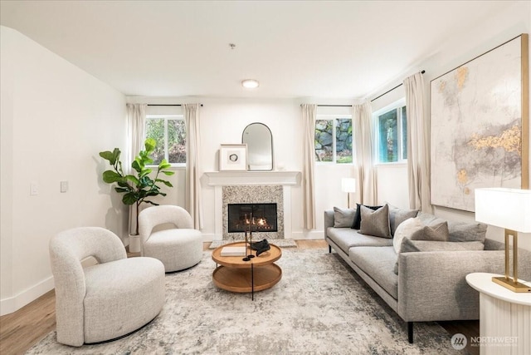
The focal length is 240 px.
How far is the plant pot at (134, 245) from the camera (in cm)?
410.5
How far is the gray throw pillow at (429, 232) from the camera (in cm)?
212.9
